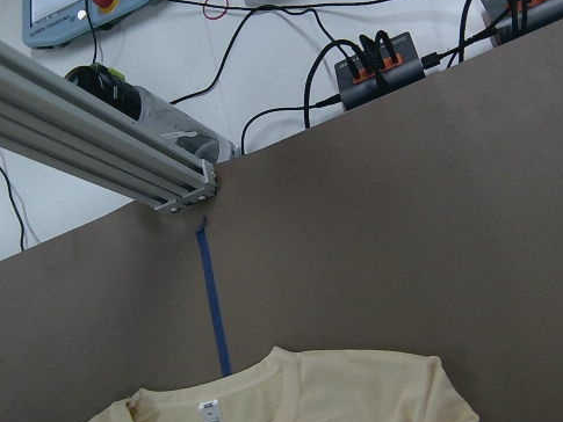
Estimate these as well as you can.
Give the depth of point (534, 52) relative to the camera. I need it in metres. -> I'd say 0.448 metres.
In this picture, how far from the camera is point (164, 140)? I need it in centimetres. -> It's 47.3 centimetres away.
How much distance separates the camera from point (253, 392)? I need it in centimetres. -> 48.1 centimetres, roughly.
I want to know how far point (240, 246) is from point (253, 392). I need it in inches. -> It's about 5.3 inches.
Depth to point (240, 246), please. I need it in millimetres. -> Depth: 521 millimetres.
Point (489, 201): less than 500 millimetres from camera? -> yes
